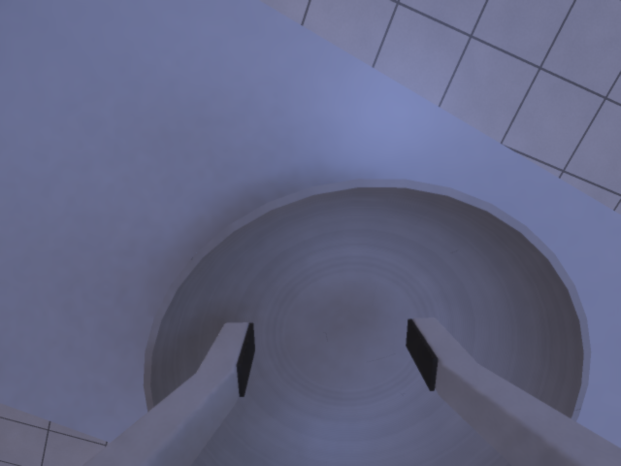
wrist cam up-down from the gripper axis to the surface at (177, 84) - Up: 4.0 in
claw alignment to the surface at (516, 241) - Right: 2.9 in / up: 1.4 in
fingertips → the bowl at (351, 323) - 2.4 in
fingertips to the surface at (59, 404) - 7.8 in
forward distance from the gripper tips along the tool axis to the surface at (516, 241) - 0.3 in
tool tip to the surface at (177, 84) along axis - 2.2 in
